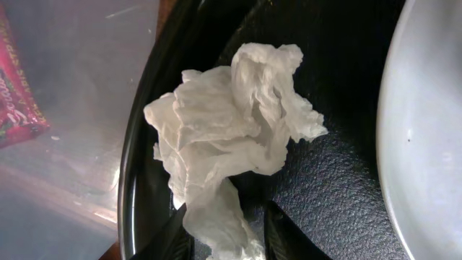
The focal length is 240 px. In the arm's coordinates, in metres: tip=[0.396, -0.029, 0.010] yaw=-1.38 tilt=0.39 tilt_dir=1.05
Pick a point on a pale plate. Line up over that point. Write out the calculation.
Pale plate: at (419, 123)
Spot straight below the gripper: (228, 213)
Gap right in the picture ≈ 0.062 m
Gap up in the picture ≈ 0.040 m
Picture right, in the arm's axes = (cos(yaw), sin(yaw)) = (cos(-1.38), sin(-1.38)) = (0.190, -0.982)
Picture up, in the arm's axes = (-sin(yaw), cos(yaw)) = (0.982, 0.190)
Move = gap right · picture right + gap up · picture up = 0.062 · (0.190, -0.982) + 0.040 · (0.982, 0.190) = (0.051, -0.053) m
Goal = tip + move = (0.396, -0.029) + (0.051, -0.053) = (0.447, -0.082) m
Length of the move = √(0.051² + (-0.053)²) = 0.074 m
Lined up before the move (within 0.02 m)? 0.074 ≥ 0.02, so no
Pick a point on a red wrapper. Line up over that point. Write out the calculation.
Red wrapper: at (23, 122)
Spot straight below the gripper: (228, 213)
Gap right in the picture ≈ -0.140 m
Gap up in the picture ≈ 0.026 m
Picture right, in the arm's axes = (cos(yaw), sin(yaw)) = (cos(-1.38), sin(-1.38)) = (0.190, -0.982)
Picture up, in the arm's axes = (-sin(yaw), cos(yaw)) = (0.982, 0.190)
Move = gap right · picture right + gap up · picture up = -0.140 · (0.190, -0.982) + 0.026 · (0.982, 0.190) = (-0.001, 0.142) m
Goal = tip + move = (0.396, -0.029) + (-0.001, 0.142) = (0.395, 0.113) m
Length of the move = √((-0.001)² + 0.142²) = 0.142 m
Lined up before the move (within 0.02 m)? 0.142 ≥ 0.02, so no
